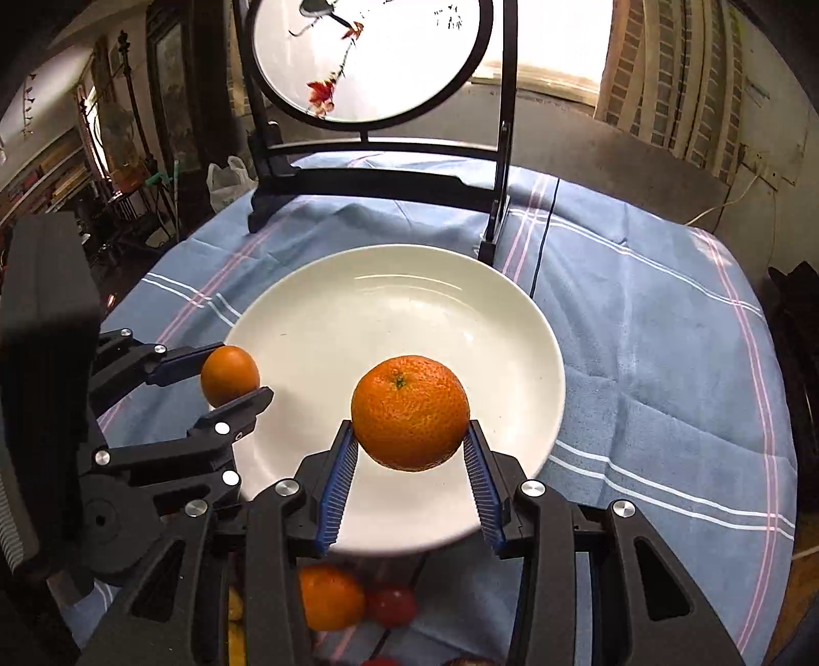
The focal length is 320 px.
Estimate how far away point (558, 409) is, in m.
0.175
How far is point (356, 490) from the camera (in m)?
0.181
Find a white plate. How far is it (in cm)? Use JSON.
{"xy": [351, 311], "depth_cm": 27.6}
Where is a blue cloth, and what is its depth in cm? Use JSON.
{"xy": [675, 419], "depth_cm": 19.5}
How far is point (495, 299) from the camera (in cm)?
25.4
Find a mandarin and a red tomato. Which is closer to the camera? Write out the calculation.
Mandarin: pixel (410, 406), depth ≈ 10.1 cm
Red tomato: pixel (390, 604), depth ≈ 12.4 cm
Compare the depths: 10.1 < 12.4
Answer: mandarin
